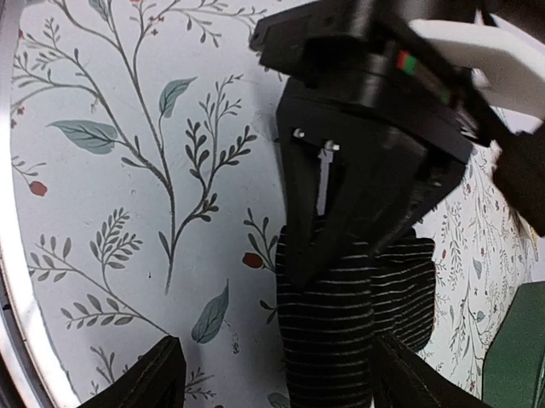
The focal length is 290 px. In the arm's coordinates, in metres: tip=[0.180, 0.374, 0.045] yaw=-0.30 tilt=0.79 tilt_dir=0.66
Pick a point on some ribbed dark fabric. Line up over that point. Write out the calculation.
Ribbed dark fabric: at (366, 297)
Spot straight below the gripper: (235, 326)
Error right in the image ≈ 0.037 m
Error up in the image ≈ 0.015 m
Image right, in the arm's axes = (cos(yaw), sin(yaw)) = (cos(-0.30), sin(-0.30)) = (0.955, -0.296)
Image up, in the arm's axes = (-sin(yaw), cos(yaw)) = (0.296, 0.955)
Move = error right × image right + error up × image up = 0.037 × (0.955, -0.296) + 0.015 × (0.296, 0.955) = (0.040, 0.003) m
Goal = tip + move = (0.180, 0.374) + (0.040, 0.003) = (0.220, 0.377) m
Distance to move = √(0.040² + 0.003²) = 0.040 m
Already lined up (within 0.02 m)? 0.040 ≥ 0.02, so no
